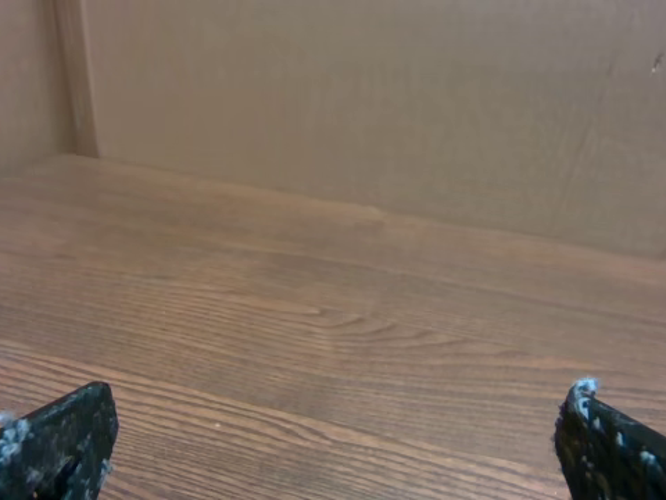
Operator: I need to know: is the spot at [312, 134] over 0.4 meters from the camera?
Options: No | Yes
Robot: Yes
